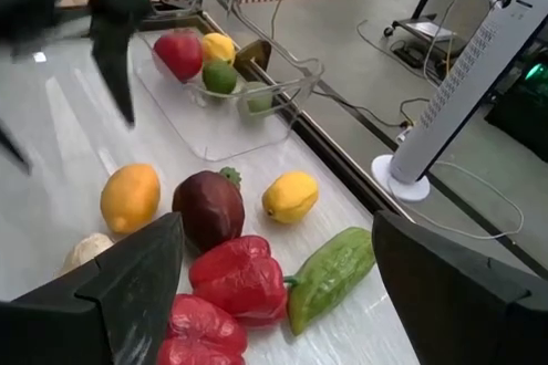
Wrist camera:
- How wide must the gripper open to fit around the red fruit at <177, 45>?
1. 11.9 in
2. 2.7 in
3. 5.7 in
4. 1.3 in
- 2
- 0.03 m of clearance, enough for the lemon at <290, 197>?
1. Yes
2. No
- 2
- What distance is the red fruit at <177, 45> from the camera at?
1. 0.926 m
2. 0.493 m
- 2
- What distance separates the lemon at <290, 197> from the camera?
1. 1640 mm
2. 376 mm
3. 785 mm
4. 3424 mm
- 2
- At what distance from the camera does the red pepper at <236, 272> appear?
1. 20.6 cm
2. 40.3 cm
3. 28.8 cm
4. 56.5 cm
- 3
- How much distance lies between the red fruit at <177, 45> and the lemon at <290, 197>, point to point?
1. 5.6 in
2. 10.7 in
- 2
